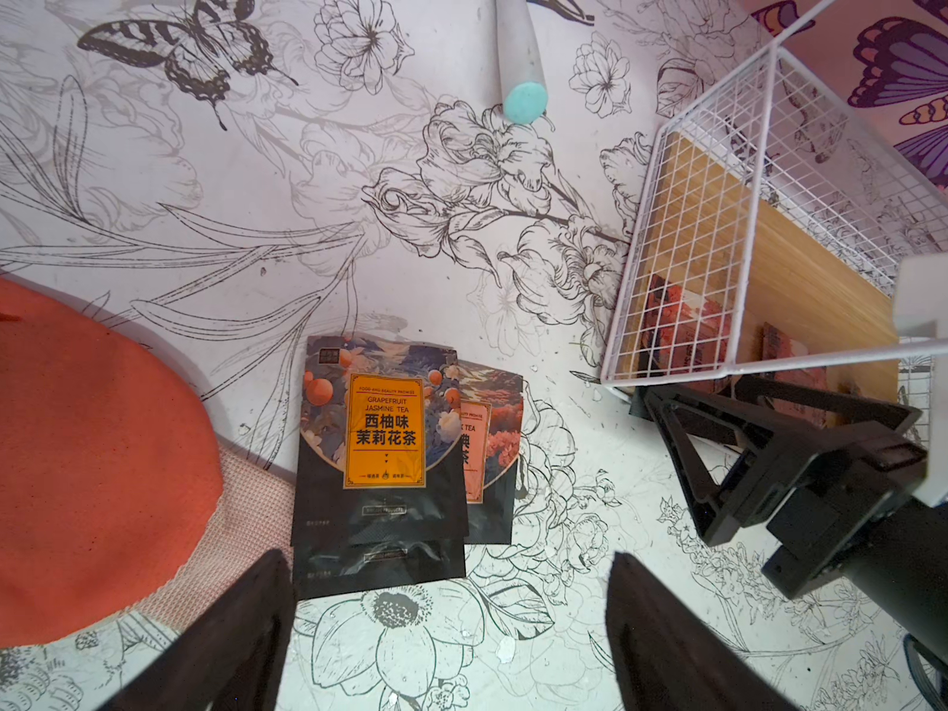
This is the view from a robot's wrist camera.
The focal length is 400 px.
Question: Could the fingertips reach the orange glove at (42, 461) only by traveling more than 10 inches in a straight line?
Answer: no

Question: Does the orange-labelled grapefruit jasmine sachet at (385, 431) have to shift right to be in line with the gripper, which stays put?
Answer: yes

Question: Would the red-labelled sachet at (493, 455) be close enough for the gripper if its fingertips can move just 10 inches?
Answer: yes

